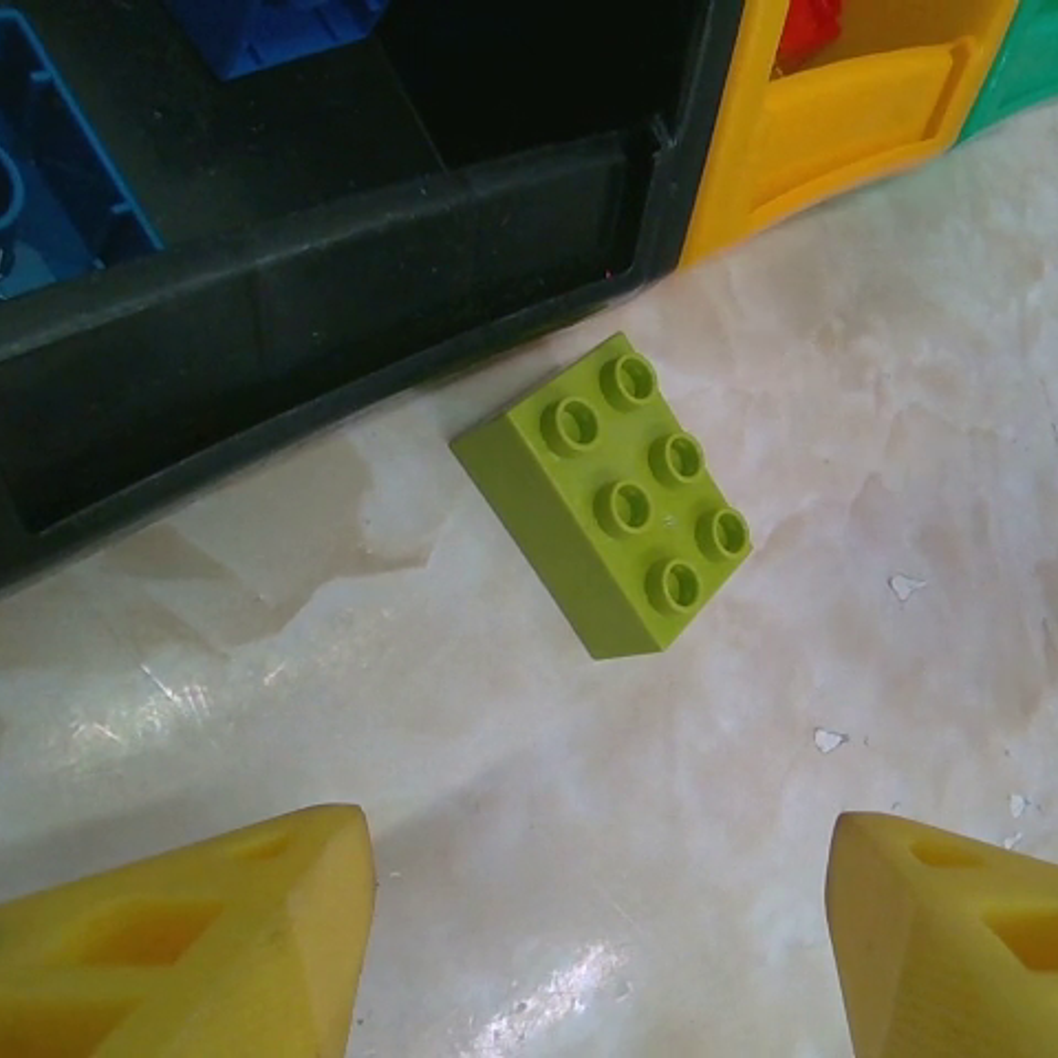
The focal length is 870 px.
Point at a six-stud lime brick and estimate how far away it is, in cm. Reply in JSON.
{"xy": [591, 472], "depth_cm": 14.5}
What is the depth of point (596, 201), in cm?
12.4
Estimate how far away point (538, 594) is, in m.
0.156
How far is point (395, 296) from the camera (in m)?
0.106
